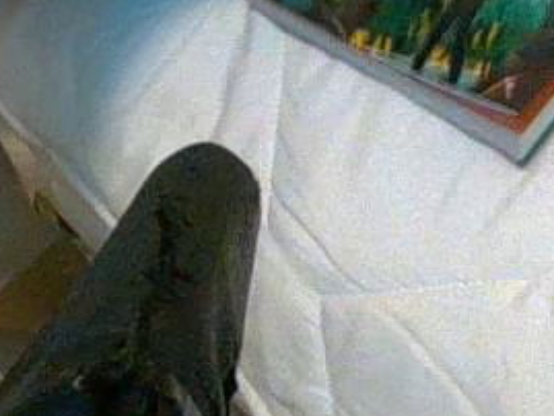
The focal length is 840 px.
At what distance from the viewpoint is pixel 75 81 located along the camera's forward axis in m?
0.40

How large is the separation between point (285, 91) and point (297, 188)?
4.2cm

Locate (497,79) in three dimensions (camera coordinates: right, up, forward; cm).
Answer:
(7.4, 4.3, 27.5)

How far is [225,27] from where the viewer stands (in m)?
0.35

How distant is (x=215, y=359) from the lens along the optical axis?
3.01 inches

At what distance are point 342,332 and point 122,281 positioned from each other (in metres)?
0.22

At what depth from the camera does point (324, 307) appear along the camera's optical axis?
29.4 cm

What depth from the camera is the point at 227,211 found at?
0.09m

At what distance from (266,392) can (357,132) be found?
0.329 feet

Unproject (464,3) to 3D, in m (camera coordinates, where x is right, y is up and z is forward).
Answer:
(0.068, 0.074, 0.296)

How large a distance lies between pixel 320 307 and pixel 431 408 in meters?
0.05

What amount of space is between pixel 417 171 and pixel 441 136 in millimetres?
15

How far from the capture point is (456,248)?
0.895 ft

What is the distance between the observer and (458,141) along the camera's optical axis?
0.29 metres

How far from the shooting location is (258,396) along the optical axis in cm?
32.0

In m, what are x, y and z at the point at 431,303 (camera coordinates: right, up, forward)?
(0.050, -0.031, 0.271)

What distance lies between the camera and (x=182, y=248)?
0.08 m

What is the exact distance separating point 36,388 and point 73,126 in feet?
1.14
